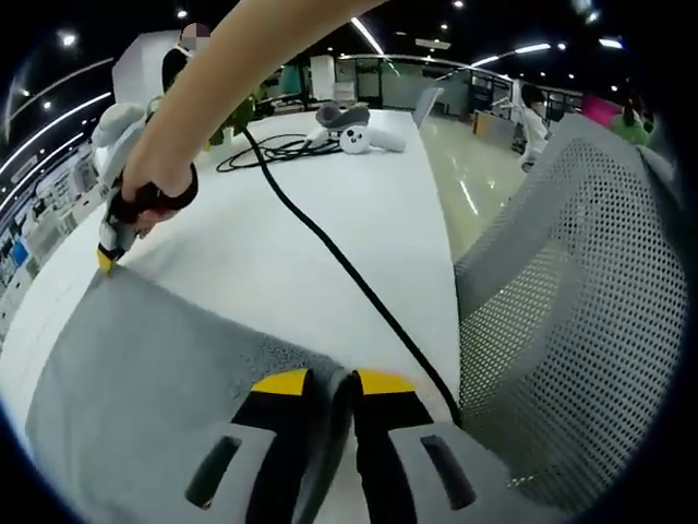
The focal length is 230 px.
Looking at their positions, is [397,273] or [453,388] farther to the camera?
[397,273]

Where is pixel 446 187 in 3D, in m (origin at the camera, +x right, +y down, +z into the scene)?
(1.126, -0.848, 2.224)

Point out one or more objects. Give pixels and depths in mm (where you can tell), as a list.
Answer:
- white table (327, 219): 249 mm
- headset (354, 124)
- mesh chair (578, 317)
- towel (152, 382)
- black cable (361, 286)

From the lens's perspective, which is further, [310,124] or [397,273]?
[310,124]

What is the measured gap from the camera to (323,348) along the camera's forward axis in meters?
0.140

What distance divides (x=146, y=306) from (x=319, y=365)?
184mm

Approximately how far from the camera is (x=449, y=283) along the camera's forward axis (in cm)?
17.4

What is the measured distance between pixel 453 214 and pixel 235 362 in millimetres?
2044

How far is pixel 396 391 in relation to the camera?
83 mm

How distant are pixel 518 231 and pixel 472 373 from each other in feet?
0.338

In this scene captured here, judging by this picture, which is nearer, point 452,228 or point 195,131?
point 195,131

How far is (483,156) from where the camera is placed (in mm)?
3089

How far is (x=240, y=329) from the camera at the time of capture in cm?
15.0

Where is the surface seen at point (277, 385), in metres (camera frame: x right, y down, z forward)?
(-0.028, 0.052, 0.089)

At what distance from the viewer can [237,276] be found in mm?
191

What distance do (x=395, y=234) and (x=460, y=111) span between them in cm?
666.4

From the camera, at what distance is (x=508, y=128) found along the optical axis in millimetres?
3490

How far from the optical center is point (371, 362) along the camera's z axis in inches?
5.17
